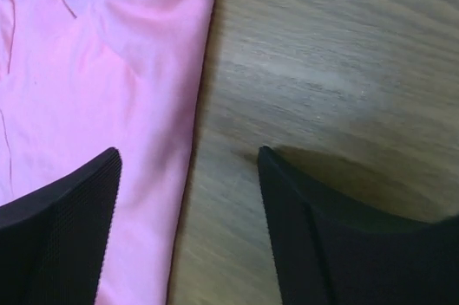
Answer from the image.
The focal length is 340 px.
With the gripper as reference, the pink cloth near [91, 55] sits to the left.
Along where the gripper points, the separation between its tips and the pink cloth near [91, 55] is 8.5 cm.
